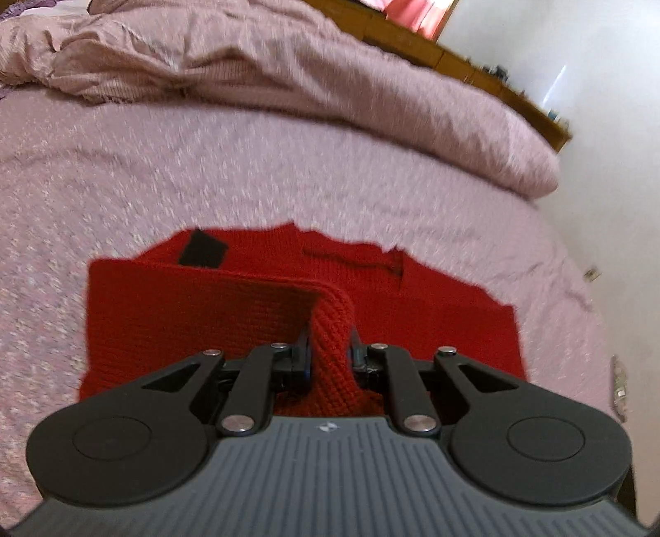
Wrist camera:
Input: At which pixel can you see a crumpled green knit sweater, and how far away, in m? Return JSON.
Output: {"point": null, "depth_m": null}
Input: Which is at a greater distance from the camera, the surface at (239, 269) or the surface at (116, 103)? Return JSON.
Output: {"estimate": "surface at (116, 103)"}
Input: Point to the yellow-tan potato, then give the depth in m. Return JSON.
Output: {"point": null, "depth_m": null}
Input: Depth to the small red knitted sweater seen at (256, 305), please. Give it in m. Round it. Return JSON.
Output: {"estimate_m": 0.15}
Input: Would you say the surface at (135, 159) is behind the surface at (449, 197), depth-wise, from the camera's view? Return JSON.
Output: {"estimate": false}
